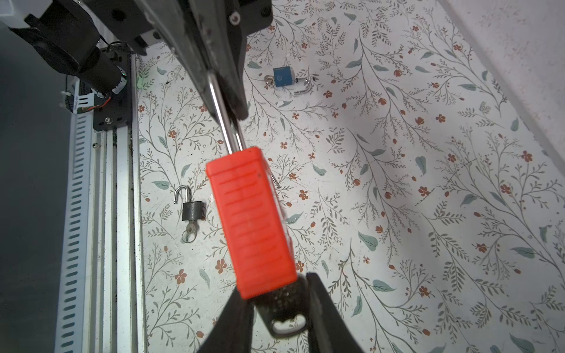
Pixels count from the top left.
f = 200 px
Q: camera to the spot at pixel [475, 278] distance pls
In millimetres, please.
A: 292 millimetres
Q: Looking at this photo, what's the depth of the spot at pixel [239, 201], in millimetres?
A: 68 millimetres
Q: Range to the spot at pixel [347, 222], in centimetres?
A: 32.2 centimetres
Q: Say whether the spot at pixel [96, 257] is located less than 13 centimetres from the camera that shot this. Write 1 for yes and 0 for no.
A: 0
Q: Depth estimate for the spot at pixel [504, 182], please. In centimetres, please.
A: 33.1 centimetres
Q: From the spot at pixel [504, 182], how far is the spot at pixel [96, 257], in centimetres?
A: 68.3 centimetres
